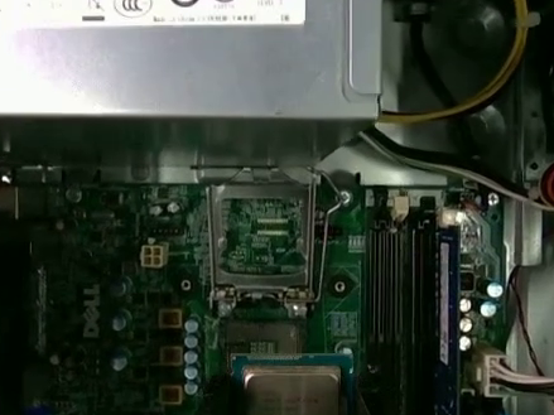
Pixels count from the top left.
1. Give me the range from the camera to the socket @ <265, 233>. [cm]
24.5 cm
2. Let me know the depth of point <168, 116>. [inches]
4.1 in
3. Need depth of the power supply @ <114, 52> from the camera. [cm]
10.2 cm
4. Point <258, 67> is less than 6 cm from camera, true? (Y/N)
N
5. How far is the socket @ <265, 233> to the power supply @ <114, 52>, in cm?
15.2 cm
